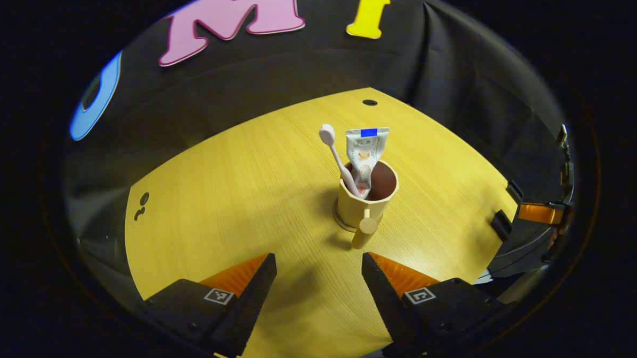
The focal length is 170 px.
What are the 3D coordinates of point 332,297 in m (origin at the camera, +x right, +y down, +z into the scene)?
(0.022, 0.205, 0.203)

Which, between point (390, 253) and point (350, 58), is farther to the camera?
point (350, 58)

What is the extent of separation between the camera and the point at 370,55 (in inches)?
16.99

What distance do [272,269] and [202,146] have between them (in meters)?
0.499

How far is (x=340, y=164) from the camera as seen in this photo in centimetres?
19.2

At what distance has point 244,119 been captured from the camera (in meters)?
0.475

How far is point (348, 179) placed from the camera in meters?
0.206

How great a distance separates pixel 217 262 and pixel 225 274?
213 mm

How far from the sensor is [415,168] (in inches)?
13.41

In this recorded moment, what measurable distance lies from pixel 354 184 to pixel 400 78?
28.69 inches

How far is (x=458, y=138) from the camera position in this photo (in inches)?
15.68

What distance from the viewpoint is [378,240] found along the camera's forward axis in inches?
10.11

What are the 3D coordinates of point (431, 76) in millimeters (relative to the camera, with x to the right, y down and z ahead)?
(523, -543, 525)

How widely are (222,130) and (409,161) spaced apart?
0.539m

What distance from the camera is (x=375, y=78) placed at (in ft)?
1.809

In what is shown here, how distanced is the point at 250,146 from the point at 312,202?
9.75 inches

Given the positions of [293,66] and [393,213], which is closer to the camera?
[393,213]

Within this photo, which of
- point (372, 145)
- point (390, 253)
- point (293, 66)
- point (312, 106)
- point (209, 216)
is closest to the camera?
point (372, 145)

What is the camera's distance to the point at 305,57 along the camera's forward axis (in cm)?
36.9

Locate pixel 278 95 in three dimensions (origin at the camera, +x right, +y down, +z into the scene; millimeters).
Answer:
(-123, -294, 463)

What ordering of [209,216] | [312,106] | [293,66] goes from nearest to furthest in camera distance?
[209,216], [293,66], [312,106]

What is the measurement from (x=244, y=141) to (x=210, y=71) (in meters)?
0.249

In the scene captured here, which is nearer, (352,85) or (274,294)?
(274,294)
